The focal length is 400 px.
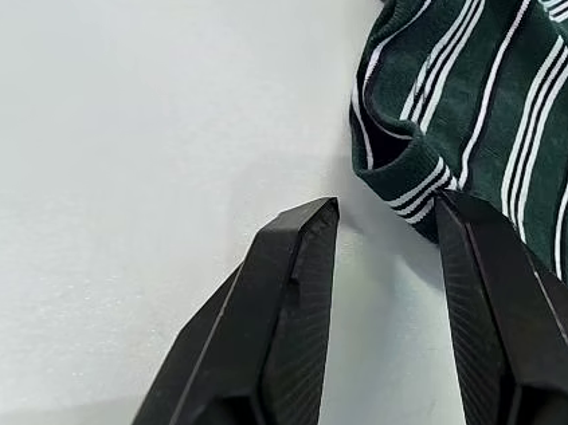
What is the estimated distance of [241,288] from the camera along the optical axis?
6.7 centimetres

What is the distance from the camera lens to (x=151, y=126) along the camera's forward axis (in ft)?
0.360

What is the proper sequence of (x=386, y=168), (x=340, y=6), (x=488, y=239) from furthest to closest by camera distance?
1. (x=340, y=6)
2. (x=386, y=168)
3. (x=488, y=239)

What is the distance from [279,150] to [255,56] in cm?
2.9

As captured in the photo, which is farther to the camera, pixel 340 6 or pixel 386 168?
pixel 340 6

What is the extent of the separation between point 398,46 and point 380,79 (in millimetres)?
12

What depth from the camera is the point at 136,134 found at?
4.28 inches

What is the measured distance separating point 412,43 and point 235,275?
0.085 meters

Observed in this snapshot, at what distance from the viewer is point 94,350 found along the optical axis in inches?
3.84

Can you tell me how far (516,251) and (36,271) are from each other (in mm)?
98

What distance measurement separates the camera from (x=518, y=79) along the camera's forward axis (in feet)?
0.410

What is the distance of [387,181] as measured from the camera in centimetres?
9.3

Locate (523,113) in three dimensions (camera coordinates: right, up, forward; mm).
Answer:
(78, 33, 121)

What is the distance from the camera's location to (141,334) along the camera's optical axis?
0.327ft

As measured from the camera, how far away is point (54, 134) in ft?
0.347

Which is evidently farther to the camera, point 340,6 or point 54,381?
point 340,6

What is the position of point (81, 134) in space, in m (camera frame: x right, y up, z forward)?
(-0.048, 0.019, 0.107)

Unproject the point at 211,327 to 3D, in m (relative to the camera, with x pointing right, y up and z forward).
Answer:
(-0.010, -0.017, 0.065)

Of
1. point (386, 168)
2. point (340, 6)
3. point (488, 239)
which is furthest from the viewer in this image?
point (340, 6)

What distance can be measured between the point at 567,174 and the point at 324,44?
91 mm

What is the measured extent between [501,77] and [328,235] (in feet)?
0.289

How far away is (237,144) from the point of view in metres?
0.113
